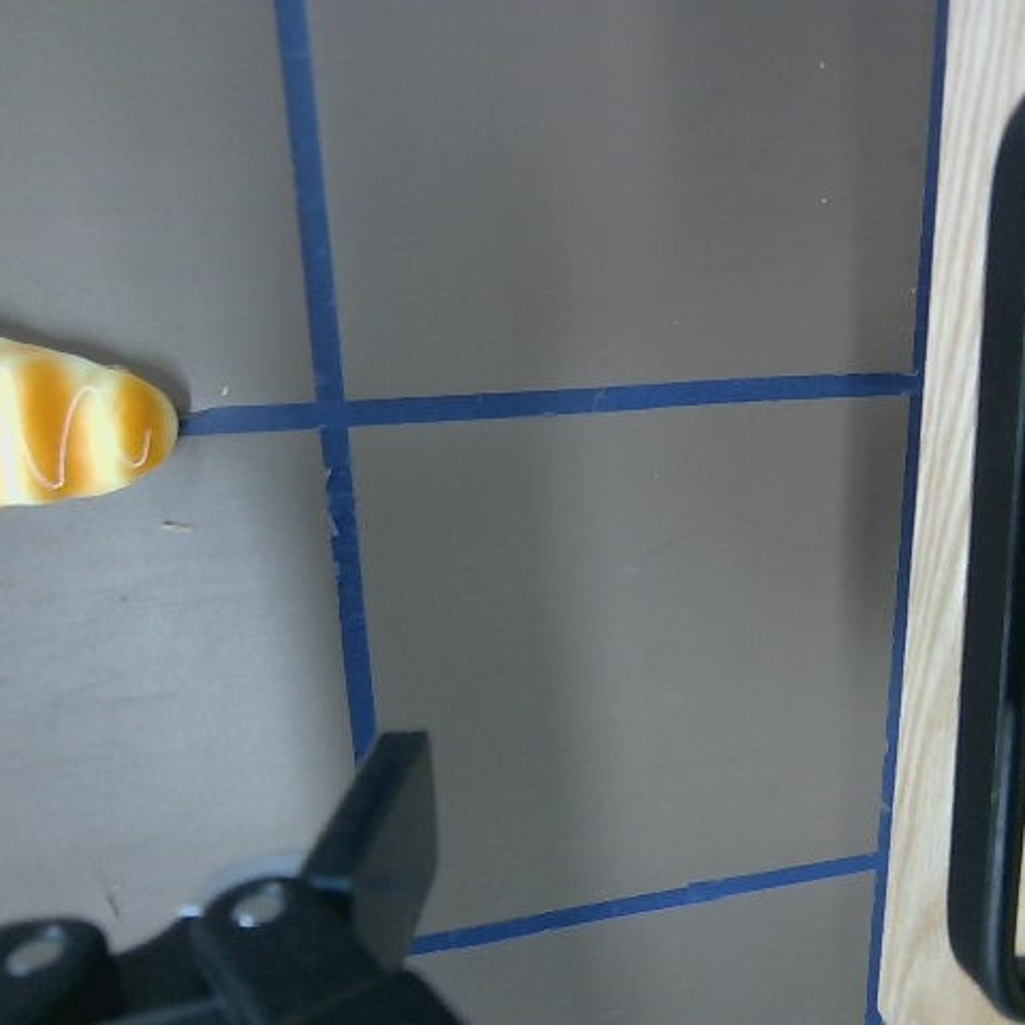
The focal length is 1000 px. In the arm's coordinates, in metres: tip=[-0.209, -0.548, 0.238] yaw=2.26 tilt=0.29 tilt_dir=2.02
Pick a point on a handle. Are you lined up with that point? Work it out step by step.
Handle: pixel (1008, 534)
Where the gripper would land: (528, 447)
Offset right in the image: about 0.045 m
Offset up in the image: about 0.032 m (as if seen from straight overhead; perspective puts the point's pixel below the landing spot)
Image right, in the arm's axes = (cos(yaw), sin(yaw)) = (cos(2.26), sin(2.26)) = (-0.636, 0.772)
Image up, in the arm's axes = (-sin(yaw), cos(yaw)) = (-0.772, -0.636)
Move = offset right * image right + offset up * image up = 0.045 * (-0.636, 0.772) + 0.032 * (-0.772, -0.636) = (-0.053, 0.014) m
Goal = tip + move = (-0.209, -0.548) + (-0.053, 0.014) = (-0.262, -0.534) m
Length of the move = sqrt((-0.053)^2 + 0.014^2) = 0.055 m
Lined up (within 0.02 m)? 0.055 >= 0.02, so no
